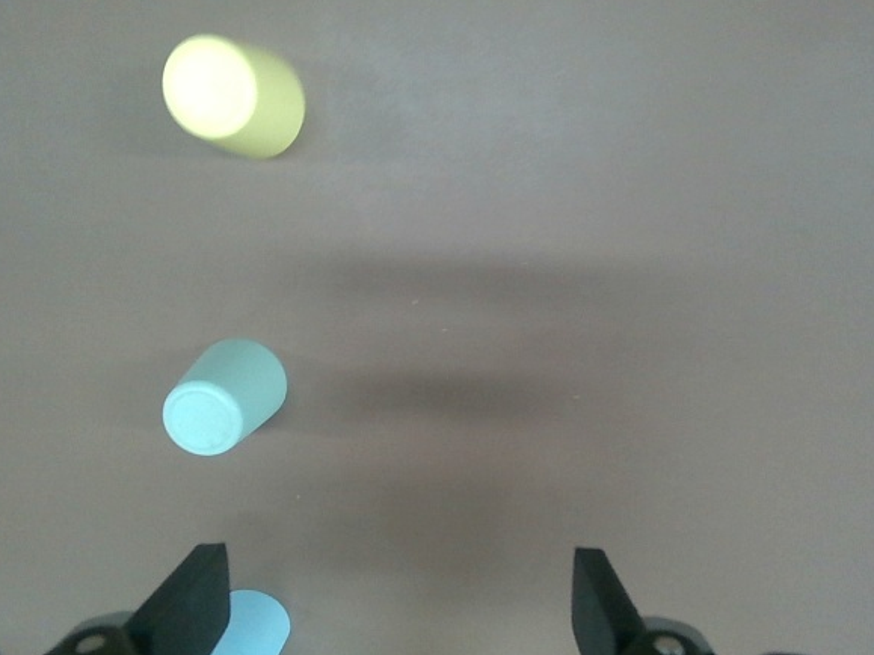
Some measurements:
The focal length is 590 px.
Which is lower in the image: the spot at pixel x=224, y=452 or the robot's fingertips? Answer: In the image, the robot's fingertips appear lower than the spot at pixel x=224, y=452.
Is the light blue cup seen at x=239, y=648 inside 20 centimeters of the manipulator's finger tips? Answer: No.
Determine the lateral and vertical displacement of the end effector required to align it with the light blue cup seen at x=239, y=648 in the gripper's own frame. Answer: It's 15.8 centimeters left and 22.4 centimeters down.
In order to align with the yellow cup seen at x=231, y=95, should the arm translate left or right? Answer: Left, I think.
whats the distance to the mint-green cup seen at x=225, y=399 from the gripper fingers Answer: Around 26.9 centimeters, I'd say.
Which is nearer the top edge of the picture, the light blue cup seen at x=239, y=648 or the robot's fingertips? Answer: The robot's fingertips are nearer the top of the picture than the light blue cup seen at x=239, y=648.
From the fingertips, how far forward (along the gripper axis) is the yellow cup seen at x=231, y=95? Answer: 20.2 centimeters more.
